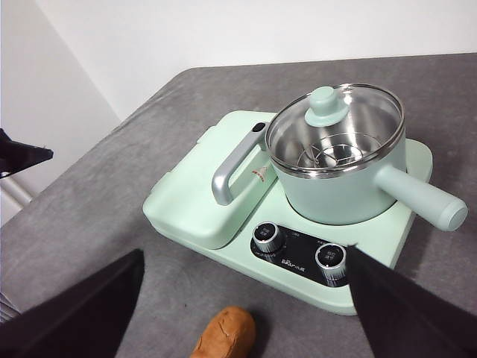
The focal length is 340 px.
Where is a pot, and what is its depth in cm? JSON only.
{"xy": [325, 171], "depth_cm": 34.6}
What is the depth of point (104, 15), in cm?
114.6
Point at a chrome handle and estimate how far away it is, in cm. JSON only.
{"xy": [220, 189], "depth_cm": 43.3}
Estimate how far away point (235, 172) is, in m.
0.46
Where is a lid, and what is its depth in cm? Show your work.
Pixel: (341, 127)
Endpoints: (268, 149), (403, 108)
Size in the image = sqrt((403 - 268)**2 + (149 - 108)**2) = 141 px
Actual size ~ 15.6 cm
Distance from the camera = focal length * actual size / size in the image = 340 * 15.6 / 141 = 37.6 cm
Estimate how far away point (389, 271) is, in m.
0.10
